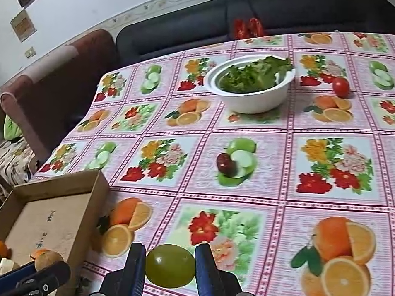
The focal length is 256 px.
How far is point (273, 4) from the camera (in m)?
1.04
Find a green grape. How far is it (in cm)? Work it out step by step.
Location: (170, 265)
Edge pixels: (170, 244), (170, 288)
Span in the image = 288 - 244 = 44 px
Actual span ≈ 2.1 cm
Depth = focal length · actual span / span in the image = 256 · 2.1 / 44 = 12.2 cm
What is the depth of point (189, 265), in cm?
11.3
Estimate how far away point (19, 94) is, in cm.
117.3
